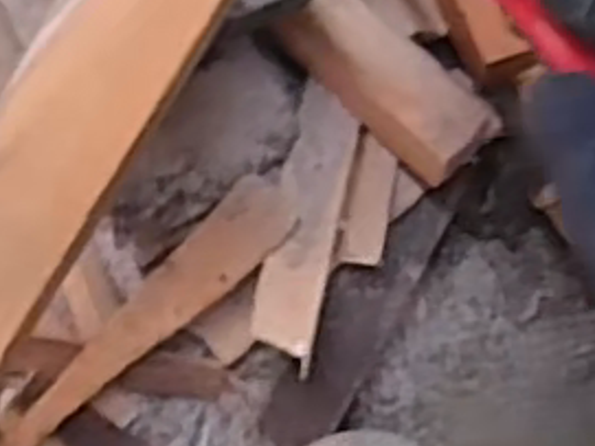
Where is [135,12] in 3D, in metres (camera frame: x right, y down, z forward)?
(-0.064, -0.083, 0.495)

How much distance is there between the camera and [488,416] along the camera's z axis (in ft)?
2.345

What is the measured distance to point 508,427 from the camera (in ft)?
2.340

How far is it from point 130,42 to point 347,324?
0.819ft

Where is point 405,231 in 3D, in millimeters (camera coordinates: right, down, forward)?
(58, 5, 685)

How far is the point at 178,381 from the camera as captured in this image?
2.346 ft

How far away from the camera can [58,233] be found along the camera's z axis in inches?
20.66

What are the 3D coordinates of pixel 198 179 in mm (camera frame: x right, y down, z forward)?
(-50, -22, 643)

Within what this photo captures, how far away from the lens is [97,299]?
73.1cm

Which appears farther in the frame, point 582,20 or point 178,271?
point 178,271

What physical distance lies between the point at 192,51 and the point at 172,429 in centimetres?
29.5

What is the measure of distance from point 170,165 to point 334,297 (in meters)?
0.126

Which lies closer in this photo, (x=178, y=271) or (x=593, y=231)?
(x=593, y=231)

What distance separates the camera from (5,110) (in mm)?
518

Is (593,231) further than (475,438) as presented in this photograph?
No

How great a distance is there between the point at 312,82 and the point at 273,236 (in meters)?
0.090

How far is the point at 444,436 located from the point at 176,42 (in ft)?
1.055

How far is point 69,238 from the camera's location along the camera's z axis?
52.4 centimetres

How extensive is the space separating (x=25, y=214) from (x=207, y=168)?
0.138m

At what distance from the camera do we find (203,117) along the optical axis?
645 mm

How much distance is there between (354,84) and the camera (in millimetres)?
638
